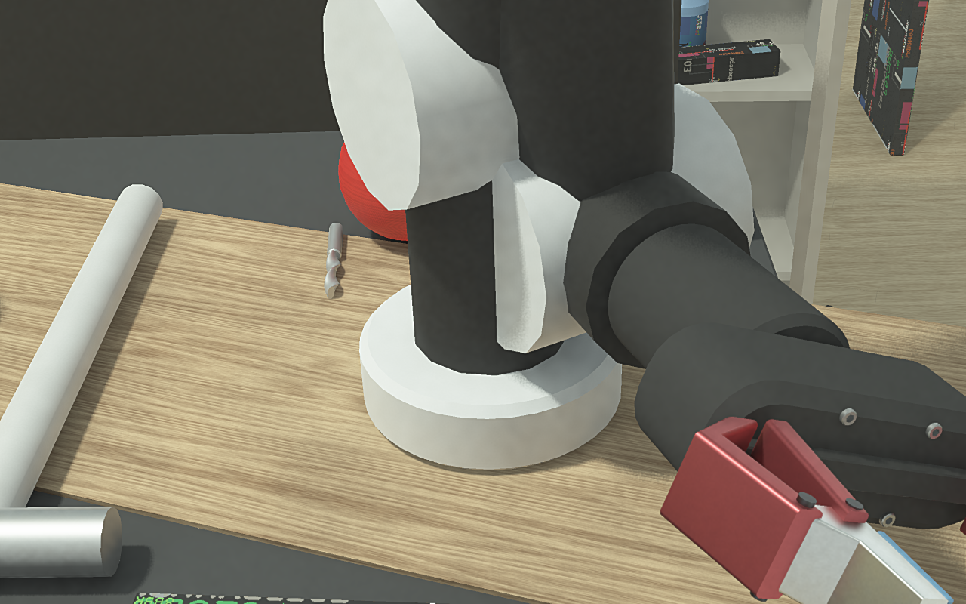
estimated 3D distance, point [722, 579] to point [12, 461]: 29.0 centimeters.
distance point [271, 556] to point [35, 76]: 75.3 centimeters.
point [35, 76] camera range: 113.5 centimeters.
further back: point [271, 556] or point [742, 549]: Point [271, 556].
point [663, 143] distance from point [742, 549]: 21.2 centimeters.
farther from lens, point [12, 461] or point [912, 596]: Point [12, 461].
